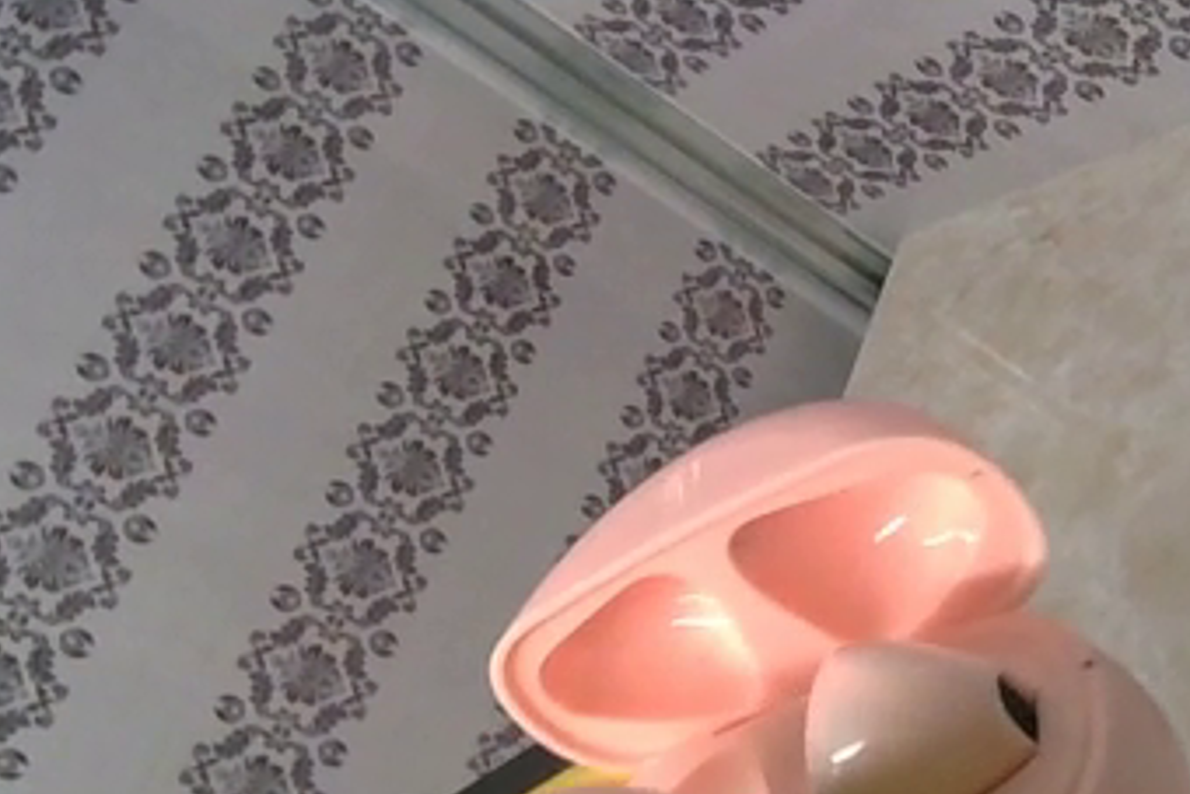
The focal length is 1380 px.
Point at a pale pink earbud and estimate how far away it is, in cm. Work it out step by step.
Location: (918, 729)
Edge pixels: (806, 755), (1034, 755)
Apparent span = 1034 − 806 = 228 px
True span ≈ 1.5 cm
Depth = focal length × true span ÷ apparent span = 1380 × 1.5 ÷ 228 = 9.1 cm
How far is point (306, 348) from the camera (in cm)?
72.2
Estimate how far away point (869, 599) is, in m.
0.10
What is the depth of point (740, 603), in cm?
10.7
